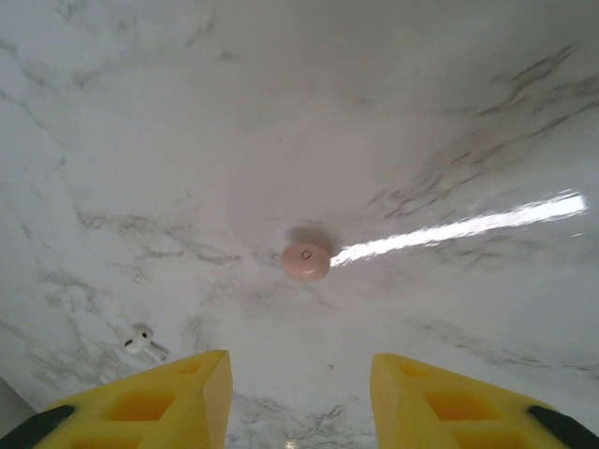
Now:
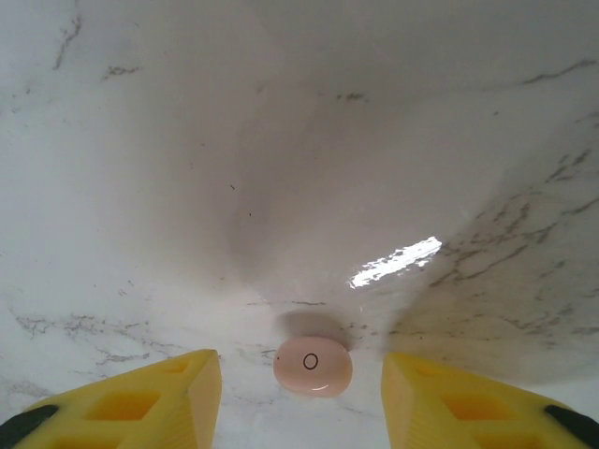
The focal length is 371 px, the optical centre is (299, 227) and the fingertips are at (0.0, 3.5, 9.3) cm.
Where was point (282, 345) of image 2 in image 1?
[287, 248]
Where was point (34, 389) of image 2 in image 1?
[66, 278]
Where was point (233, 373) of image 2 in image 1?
[246, 271]
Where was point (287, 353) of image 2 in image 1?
[290, 252]
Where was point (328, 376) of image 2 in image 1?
[316, 267]
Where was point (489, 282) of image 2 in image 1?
[419, 218]
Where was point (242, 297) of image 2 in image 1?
[266, 213]
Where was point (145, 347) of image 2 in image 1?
[182, 246]
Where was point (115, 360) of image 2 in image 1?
[153, 256]
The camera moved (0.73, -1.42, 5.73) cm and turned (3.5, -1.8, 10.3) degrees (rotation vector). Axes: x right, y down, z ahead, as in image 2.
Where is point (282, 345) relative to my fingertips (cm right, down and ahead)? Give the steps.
Match in image 1: (287, 248)
Lens distortion: small
With the camera's turn undone = (287, 248) rotated by (-3.5, 1.8, -10.3) degrees = (305, 271)
Shift in y = 271 - 345 = -74 px
Pixels from centre = 271 - 227 = 44 px
Depth = (focal length · move down - pixels from centre · move ahead) / shift = (371 · (-1.42) - 44 · 5.73) / (-74) = (-526.82 - 252.12) / (-74) = -778.94 / (-74) = 10.5 cm
Right of the camera = (x - centre x) · depth / focal length = (282 - 299) · 10.5 / 371 = -0.5 cm
Down from the camera = (y - centre y) · depth / focal length = (345 - 227) · 10.5 / 371 = 3.3 cm
Offset = (right, down, depth) - fingertips = (-0.5, 3.3, 10.5) - (0.0, 3.5, 9.3) = (-0.5, -0.2, 1.2) cm
Between the fingers? maybe
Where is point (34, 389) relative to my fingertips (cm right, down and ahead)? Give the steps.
Match in image 1: (66, 278)
Lens distortion: small
With the camera's turn undone = (66, 278) rotated by (-3.5, 1.8, -10.3) degrees = (94, 340)
Shift in x = 94 - 34 = 60 px
Pixels from centre = 94 - 299 = -205 px
Depth = (focal length · move right - pixels from centre · move ahead) / shift = (371 · 0.73 - (-205) · 5.73) / 60 = (270.83 - (-1174.65)) / 60 = 1445.48 / 60 = 24.1 cm
Right of the camera ≈ -17.5 cm
Down from the camera ≈ 10.6 cm
Offset = (right, down, depth) - fingertips = (-17.5, 10.6, 24.1) - (0.0, 3.5, 9.3) = (-17.5, 7.1, 14.8) cm
Between the fingers? no
